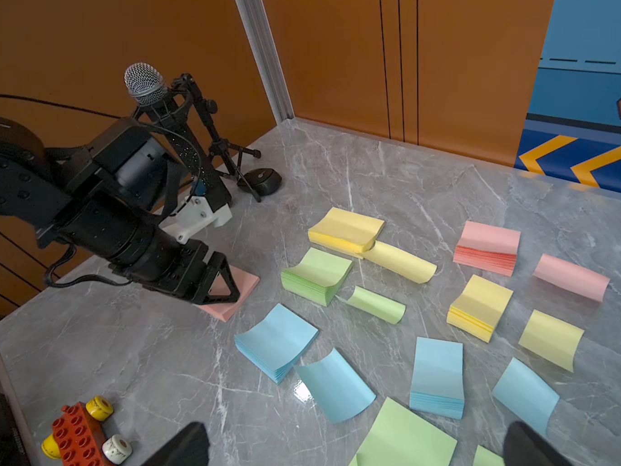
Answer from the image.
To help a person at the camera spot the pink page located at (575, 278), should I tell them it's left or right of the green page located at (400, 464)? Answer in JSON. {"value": "right"}
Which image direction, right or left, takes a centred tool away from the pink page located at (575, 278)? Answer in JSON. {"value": "left"}
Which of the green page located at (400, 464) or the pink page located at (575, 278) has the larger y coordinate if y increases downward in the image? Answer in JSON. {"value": "the green page"}
